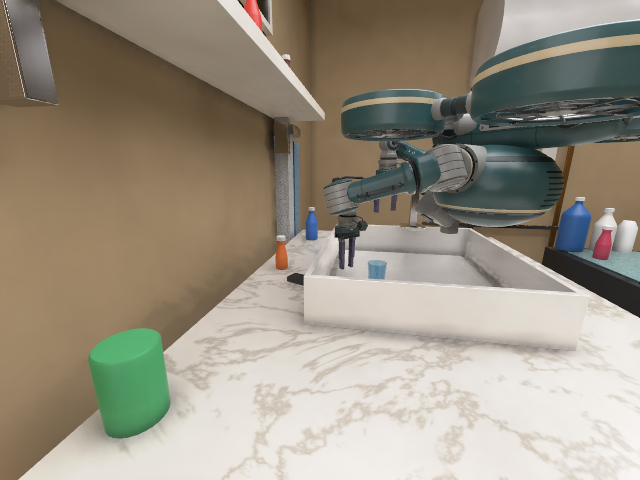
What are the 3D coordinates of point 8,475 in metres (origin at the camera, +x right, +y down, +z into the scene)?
(-0.487, 0.368, 0.435)

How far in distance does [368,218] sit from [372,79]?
114.8cm

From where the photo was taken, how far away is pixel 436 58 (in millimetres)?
2164

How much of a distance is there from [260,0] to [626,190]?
287.5cm

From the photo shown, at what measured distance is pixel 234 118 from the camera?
109.6cm

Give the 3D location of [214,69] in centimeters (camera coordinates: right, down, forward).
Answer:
(-28.6, -46.2, 75.5)

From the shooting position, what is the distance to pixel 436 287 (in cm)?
61.7

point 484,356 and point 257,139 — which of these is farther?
point 257,139

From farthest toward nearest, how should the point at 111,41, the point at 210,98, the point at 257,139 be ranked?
the point at 257,139, the point at 210,98, the point at 111,41

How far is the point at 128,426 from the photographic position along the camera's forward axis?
398 mm

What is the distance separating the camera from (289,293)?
2.870 ft

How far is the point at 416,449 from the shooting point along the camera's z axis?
0.387m

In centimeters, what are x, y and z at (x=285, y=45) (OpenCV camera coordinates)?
(-20.8, -117.0, 167.4)

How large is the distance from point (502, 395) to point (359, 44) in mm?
2537

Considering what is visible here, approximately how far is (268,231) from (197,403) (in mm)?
1121

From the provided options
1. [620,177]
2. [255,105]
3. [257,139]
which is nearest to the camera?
[255,105]

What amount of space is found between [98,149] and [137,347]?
1.340ft

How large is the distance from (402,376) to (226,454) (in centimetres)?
32.0

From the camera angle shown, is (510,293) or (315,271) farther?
(315,271)

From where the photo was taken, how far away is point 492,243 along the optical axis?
0.986 m

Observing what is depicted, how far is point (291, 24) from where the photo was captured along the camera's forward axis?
69.79 inches

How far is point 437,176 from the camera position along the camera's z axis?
0.587m

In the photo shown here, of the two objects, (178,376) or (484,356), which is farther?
(484,356)
